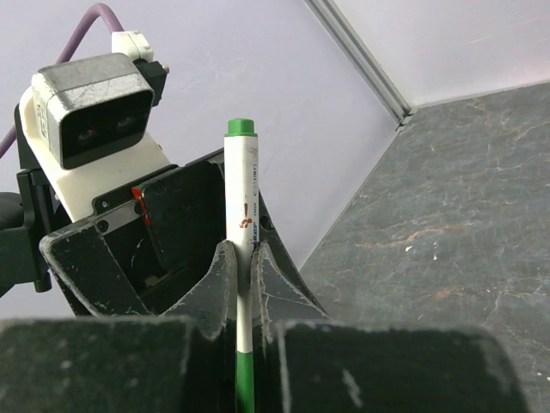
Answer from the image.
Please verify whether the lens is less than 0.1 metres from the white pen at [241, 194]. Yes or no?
no
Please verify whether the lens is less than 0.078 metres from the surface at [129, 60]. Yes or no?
no
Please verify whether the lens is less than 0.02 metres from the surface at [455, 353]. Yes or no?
no
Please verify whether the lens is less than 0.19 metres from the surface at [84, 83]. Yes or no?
yes
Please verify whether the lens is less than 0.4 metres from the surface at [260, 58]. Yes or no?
no
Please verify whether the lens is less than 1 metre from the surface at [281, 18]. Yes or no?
yes
